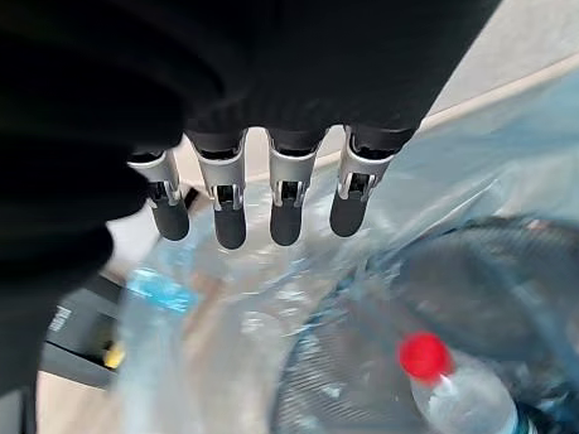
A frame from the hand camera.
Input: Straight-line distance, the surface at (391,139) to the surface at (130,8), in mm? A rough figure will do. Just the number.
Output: 69
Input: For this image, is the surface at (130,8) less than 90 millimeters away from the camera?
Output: yes
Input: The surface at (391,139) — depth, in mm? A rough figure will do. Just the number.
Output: 99
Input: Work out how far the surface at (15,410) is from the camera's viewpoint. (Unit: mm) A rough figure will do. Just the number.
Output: 145
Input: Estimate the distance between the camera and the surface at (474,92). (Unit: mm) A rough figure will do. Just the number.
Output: 210
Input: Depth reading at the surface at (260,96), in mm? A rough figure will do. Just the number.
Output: 70
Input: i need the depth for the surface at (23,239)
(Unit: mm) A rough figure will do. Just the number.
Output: 58
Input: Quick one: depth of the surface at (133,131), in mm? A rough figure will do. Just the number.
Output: 55
